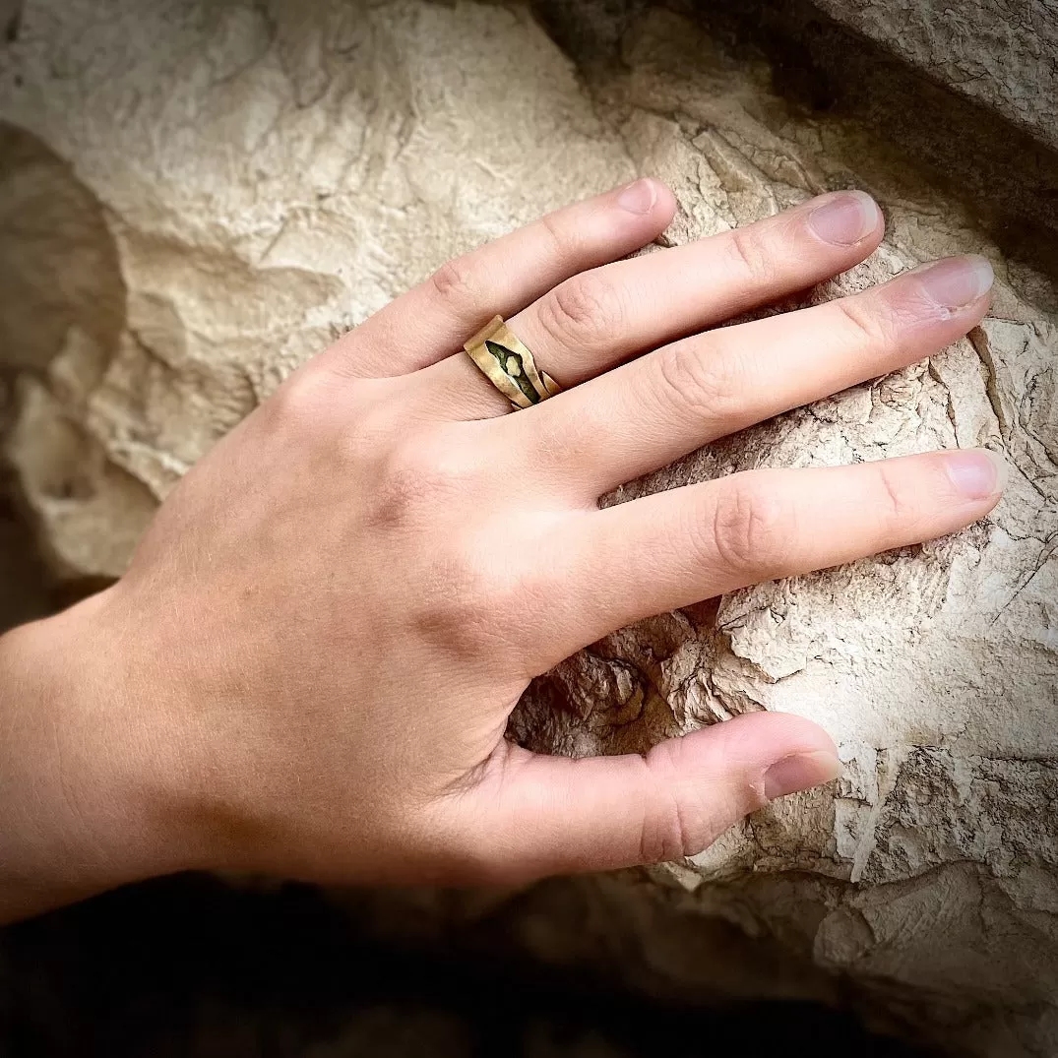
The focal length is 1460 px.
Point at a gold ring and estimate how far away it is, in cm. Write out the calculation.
Position in the image: (510, 365)
Opposite edges: (478, 332), (541, 399)
Apparent span = √((541 - 478)² + (399 - 332)²) = 92 px
Real span ≈ 1.6 cm
Distance from the camera = focal length × real span / apparent span = 1460 × 1.6 / 92 = 25.4 cm
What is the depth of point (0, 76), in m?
0.309
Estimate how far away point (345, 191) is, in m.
0.294
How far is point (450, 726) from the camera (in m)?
0.239
